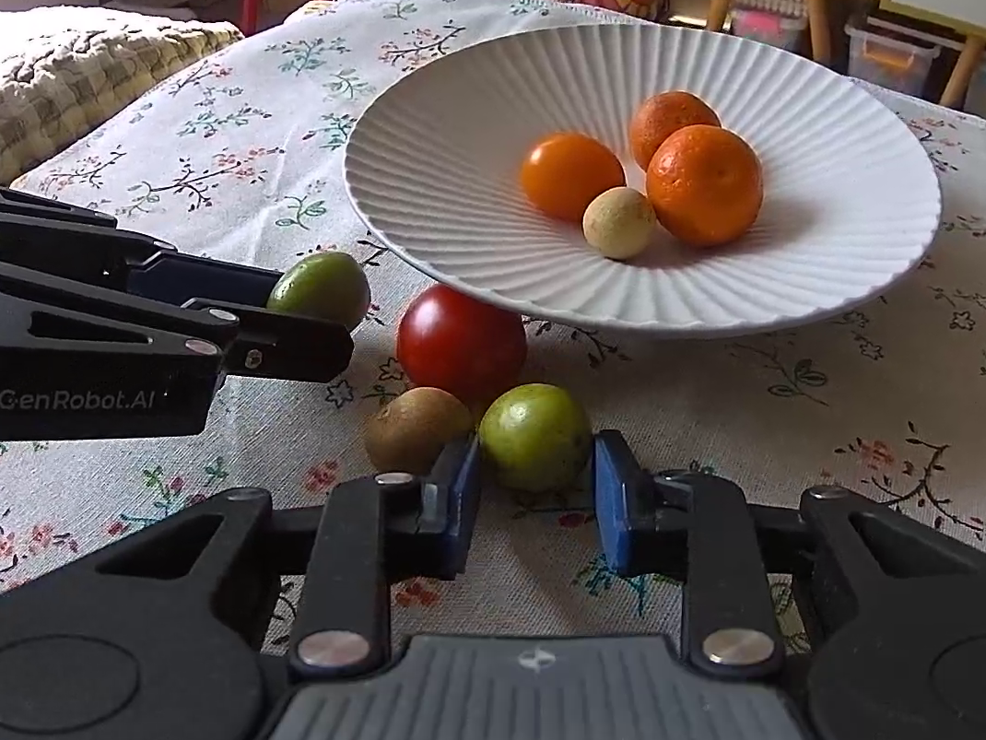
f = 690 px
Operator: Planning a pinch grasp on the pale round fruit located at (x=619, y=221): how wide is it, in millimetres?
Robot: about 23 millimetres
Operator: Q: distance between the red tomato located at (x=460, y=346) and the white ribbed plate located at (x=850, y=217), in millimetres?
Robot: about 132 millimetres
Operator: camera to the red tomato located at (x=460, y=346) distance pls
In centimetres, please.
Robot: about 18 centimetres
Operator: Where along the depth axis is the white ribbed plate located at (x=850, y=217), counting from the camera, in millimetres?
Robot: about 208 millimetres
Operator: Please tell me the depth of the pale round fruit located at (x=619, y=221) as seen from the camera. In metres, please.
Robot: about 0.22 metres
